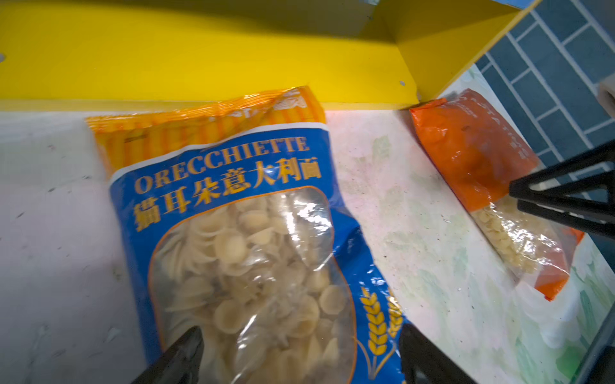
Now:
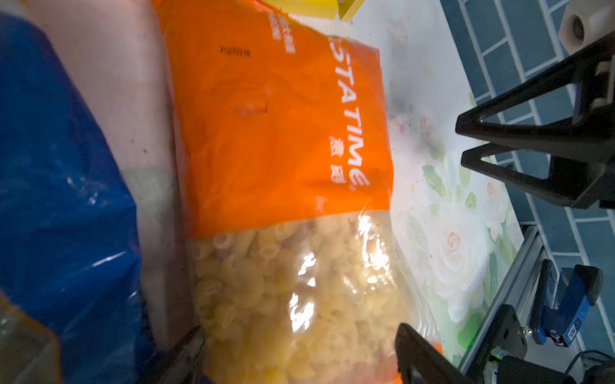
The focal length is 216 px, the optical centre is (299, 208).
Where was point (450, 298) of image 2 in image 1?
[541, 322]
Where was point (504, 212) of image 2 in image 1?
[590, 255]
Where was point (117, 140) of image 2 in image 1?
hidden
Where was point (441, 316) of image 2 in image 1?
[534, 336]
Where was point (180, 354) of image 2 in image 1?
on the gripper
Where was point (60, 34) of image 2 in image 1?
hidden
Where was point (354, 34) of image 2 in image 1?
hidden
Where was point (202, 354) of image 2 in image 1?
on the gripper
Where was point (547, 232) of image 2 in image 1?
out of view
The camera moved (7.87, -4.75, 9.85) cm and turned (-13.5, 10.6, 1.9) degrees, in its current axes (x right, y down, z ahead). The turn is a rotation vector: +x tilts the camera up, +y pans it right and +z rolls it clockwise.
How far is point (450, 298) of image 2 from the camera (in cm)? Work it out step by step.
Match in image 1: (541, 322)
Lens distortion: small, but non-square pixels can throw off triangulation
Estimated depth ≈ 25.6 cm
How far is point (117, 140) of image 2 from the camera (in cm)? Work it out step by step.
Match in image 1: hidden, so can't triangulate
Estimated depth ≈ 12.2 cm
